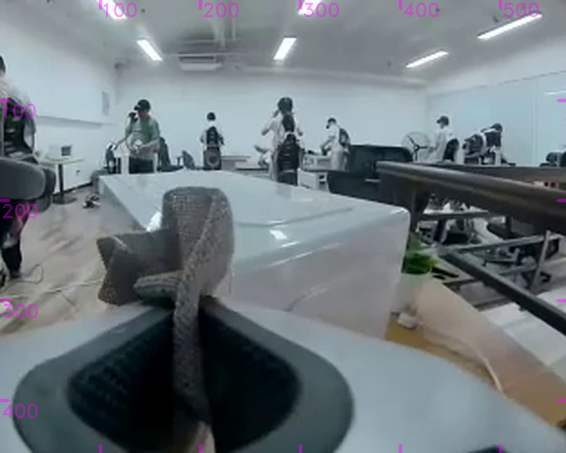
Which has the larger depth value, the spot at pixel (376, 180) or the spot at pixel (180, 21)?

The spot at pixel (180, 21)

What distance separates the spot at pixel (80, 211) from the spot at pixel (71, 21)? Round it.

313cm

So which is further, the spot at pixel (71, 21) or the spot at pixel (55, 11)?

The spot at pixel (71, 21)

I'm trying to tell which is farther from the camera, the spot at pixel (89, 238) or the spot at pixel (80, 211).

The spot at pixel (80, 211)

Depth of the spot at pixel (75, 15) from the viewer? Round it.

250cm

